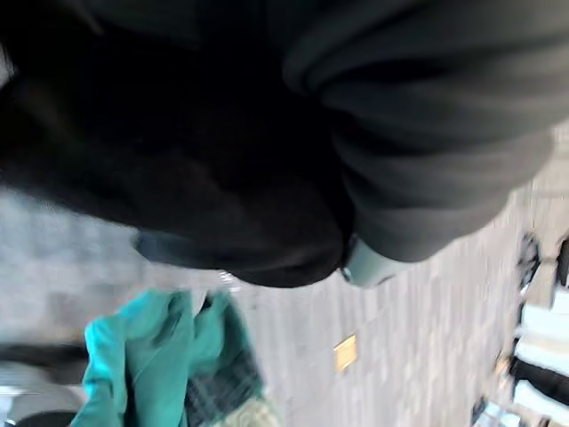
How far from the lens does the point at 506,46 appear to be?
0.233 feet

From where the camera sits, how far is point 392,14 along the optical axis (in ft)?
0.24

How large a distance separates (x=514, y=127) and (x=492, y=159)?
1.3cm

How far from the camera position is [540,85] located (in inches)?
3.06

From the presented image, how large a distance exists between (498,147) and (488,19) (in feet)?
0.14

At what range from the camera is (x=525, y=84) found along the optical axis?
7.7cm

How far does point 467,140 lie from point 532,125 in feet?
0.07

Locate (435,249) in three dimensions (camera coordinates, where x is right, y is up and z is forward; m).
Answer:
(0.058, -0.011, 0.109)

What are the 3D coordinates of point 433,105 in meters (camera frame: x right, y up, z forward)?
(0.044, 0.036, 0.084)

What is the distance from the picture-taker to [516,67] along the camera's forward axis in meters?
0.07

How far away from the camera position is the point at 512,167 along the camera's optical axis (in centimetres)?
10.1

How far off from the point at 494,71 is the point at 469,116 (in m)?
0.01

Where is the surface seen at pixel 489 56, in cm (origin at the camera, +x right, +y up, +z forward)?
(5.4, 4.5, 7.3)

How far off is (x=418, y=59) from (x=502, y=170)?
2.16 inches

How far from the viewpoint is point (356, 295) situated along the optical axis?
104.7 cm

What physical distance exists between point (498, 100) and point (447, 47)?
0.074 ft

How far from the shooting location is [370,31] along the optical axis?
0.08 metres

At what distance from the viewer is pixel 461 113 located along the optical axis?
8.3cm
